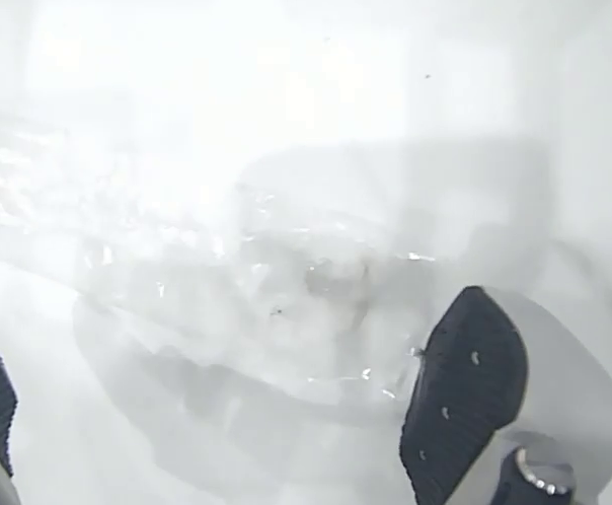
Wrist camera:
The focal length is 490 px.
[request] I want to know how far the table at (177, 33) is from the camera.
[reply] 12.1 centimetres.
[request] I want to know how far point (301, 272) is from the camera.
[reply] 12.8 centimetres.
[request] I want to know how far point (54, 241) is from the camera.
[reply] 13.8 centimetres.
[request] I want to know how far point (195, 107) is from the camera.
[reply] 12.4 centimetres.
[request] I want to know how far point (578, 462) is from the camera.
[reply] 7.8 centimetres.
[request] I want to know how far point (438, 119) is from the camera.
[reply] 11.5 centimetres.
